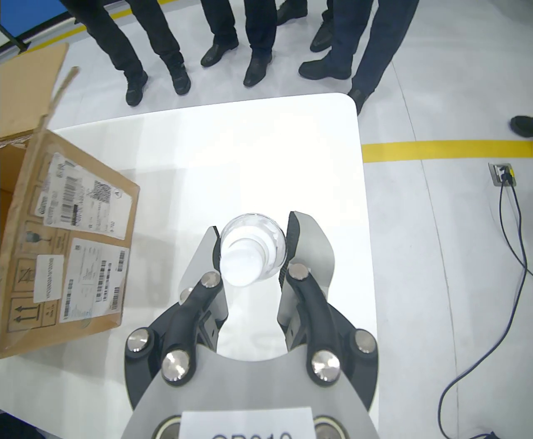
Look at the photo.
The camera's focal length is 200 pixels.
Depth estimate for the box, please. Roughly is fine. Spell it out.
Nine inches
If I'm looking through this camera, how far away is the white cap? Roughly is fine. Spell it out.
Three inches
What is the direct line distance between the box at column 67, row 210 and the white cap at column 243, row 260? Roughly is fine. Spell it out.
Ten inches
